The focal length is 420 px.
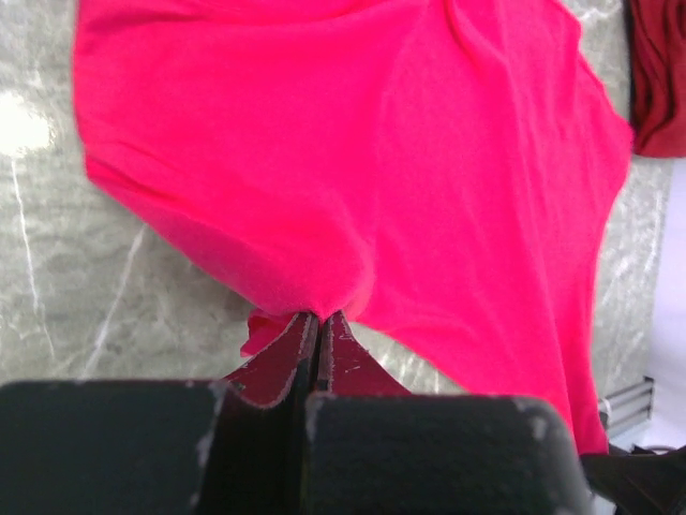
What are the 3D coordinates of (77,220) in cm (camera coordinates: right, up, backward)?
(-13.0, 2.0, -20.5)

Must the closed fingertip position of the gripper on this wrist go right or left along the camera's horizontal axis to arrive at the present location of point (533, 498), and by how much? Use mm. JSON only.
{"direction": "right", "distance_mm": 19}

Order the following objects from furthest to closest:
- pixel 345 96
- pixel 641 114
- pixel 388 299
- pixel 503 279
pixel 641 114 → pixel 503 279 → pixel 388 299 → pixel 345 96

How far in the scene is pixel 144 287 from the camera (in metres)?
0.227

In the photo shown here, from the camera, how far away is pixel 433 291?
1.106 ft

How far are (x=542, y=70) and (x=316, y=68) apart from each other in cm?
25.7

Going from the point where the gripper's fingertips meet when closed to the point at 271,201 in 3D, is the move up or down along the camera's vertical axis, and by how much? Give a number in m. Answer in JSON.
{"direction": "up", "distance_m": 0.052}

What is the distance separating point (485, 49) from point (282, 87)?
184 mm

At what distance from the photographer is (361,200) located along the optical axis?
0.938 feet

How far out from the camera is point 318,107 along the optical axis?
26.8 cm

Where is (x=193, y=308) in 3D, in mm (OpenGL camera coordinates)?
(-86, -28, -243)

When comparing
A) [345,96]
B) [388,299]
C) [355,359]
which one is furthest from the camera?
[388,299]

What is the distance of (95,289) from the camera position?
0.213m

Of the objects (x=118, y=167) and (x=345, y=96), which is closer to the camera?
(x=118, y=167)

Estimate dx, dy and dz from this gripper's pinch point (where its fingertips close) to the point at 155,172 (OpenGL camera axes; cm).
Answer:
(-9.1, 6.3, -6.8)

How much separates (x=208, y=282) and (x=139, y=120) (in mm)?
95

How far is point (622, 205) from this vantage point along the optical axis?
56.3 cm

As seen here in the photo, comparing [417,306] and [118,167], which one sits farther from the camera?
[417,306]

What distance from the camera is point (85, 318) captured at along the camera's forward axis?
0.696ft

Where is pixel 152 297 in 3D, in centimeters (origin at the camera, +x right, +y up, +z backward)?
(-10.4, -2.1, -23.0)

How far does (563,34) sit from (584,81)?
2.42 inches

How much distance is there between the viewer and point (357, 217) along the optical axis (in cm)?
28.1

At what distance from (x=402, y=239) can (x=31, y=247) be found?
22.6cm

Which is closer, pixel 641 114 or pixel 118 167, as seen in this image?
pixel 118 167

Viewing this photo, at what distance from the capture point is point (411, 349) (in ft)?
1.152

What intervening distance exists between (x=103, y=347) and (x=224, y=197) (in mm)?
101

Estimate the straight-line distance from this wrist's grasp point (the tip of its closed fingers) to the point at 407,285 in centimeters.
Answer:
18.0
